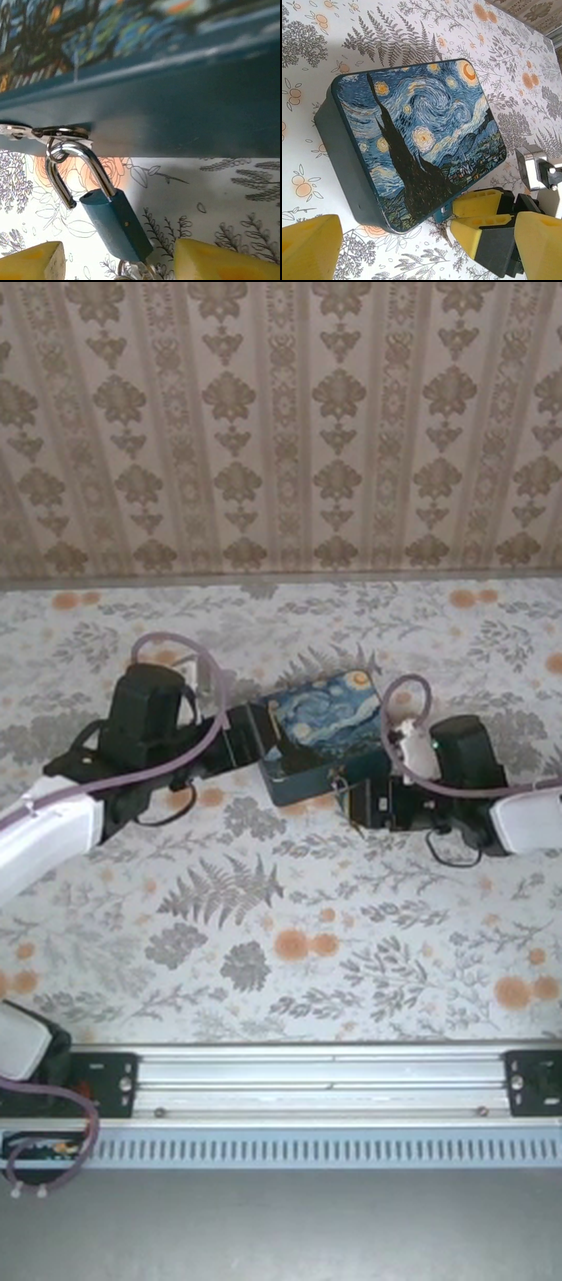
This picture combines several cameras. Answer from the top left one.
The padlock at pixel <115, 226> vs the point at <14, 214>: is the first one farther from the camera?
No
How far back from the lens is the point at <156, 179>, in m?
0.113 m
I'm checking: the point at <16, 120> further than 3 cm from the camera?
Yes
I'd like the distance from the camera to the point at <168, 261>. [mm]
103 mm
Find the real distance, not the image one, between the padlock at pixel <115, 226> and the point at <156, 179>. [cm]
3.1 cm
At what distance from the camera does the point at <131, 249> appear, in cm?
9.1 cm
